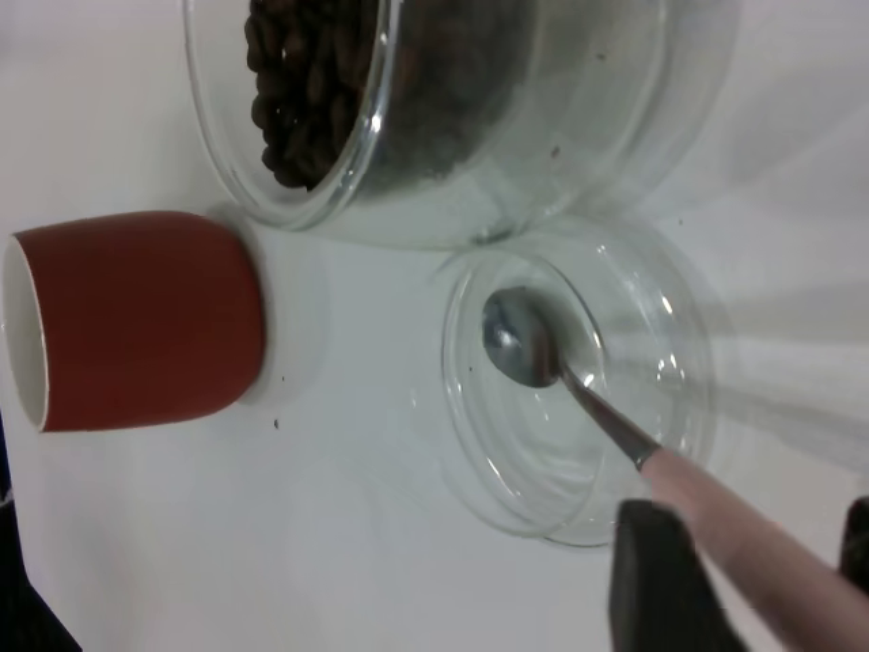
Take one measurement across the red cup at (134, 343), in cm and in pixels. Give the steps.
Actual size ≈ 8.7 cm
Edge pixels: (119, 215), (145, 424)
Size in the image = √((145 - 119)² + (424 - 215)²) = 211 px
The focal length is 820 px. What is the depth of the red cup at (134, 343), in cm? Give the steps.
Distance = focal length · actual size / size in the image = 820 · 8.7 / 211 = 33.8 cm
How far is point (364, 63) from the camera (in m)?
0.161
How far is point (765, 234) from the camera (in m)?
0.176
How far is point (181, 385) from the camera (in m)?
0.341
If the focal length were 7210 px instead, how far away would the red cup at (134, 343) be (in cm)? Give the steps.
Distance = focal length · actual size / size in the image = 7210 · 8.7 / 211 = 297.3 cm
